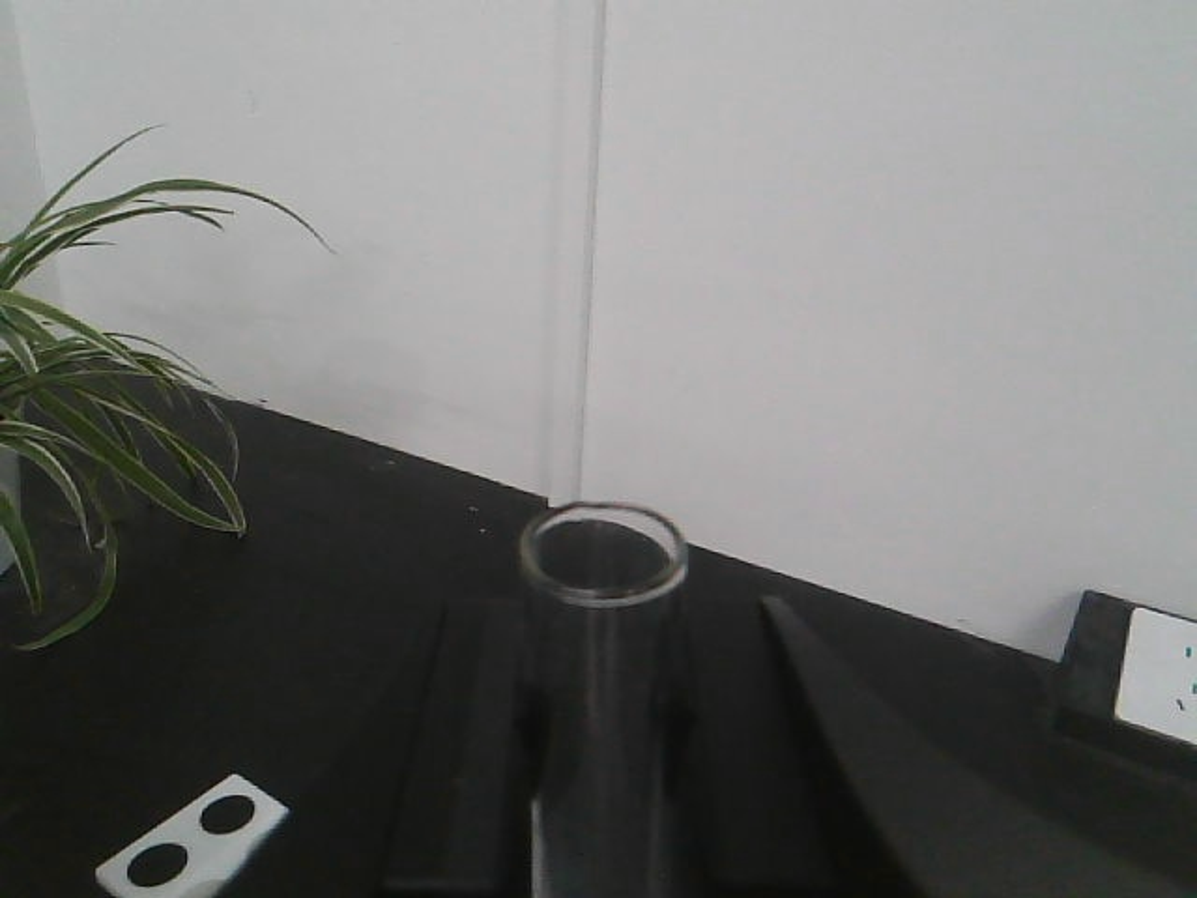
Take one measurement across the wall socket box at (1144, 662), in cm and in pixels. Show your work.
Actual size ≈ 10.1 cm
Endpoints: (1118, 750), (1160, 612)
Apparent size = √((1160 − 1118)² + (750 − 612)²) = 144 px
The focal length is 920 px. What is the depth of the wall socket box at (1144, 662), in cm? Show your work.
Depth = focal length × actual size ÷ apparent size = 920 × 10.1 ÷ 144 = 64.5 cm
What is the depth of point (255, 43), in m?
0.882
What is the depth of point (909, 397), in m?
0.699
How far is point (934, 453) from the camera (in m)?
0.705
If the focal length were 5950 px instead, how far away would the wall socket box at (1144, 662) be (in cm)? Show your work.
Depth = focal length × actual size ÷ apparent size = 5950 × 10.1 ÷ 144 = 417.3 cm
